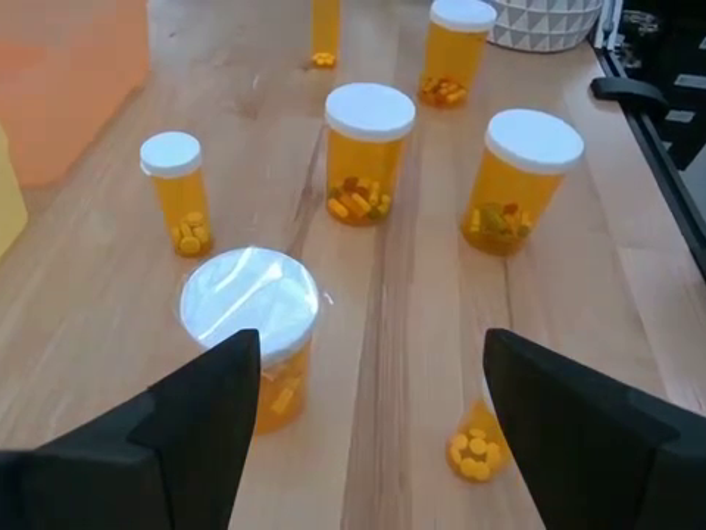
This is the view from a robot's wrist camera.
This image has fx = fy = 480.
### Which side of the small bottle at (475,445), left or right, should a spoon go if it must sit between the small bottle at (475,445) and the large-capped bottle at (252,290) in the picture?
A: left
B: right
A

### If a sheet were pulled sideways across the picture so it covered the large-capped bottle at (252,290) before the small bottle at (475,445), which side would it come from, left or right?
A: left
B: right
A

### Looking from the bottom of the picture upward, is the small bottle at (475,445) seen later than the large-capped bottle at (252,290)?
A: yes
B: no
B

